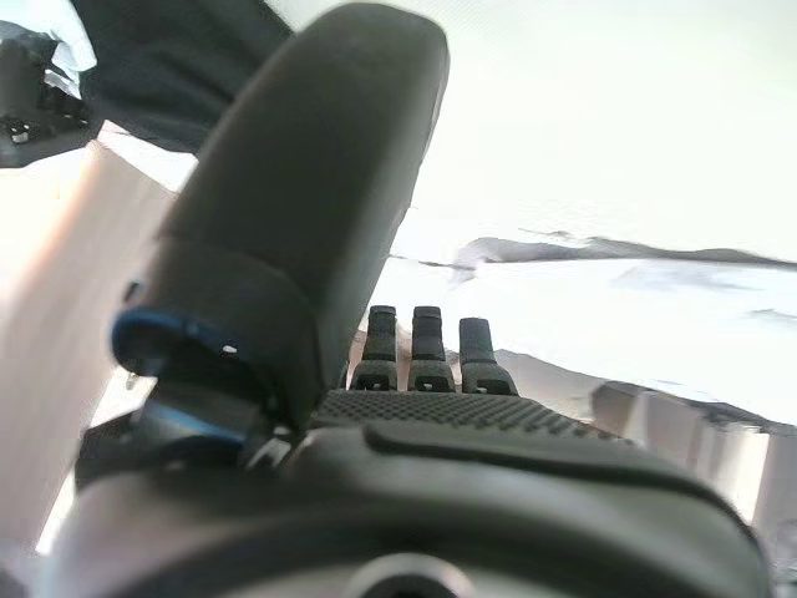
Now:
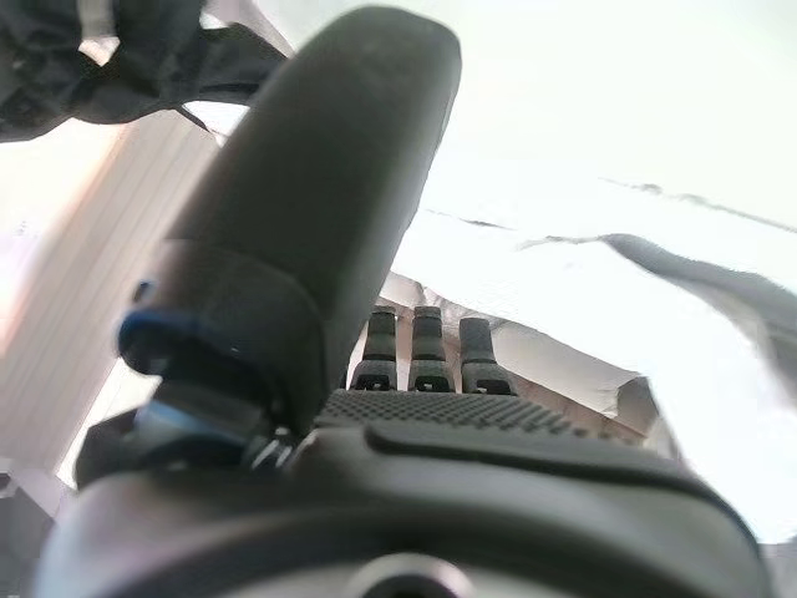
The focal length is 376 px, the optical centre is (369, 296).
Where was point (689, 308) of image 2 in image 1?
[607, 320]
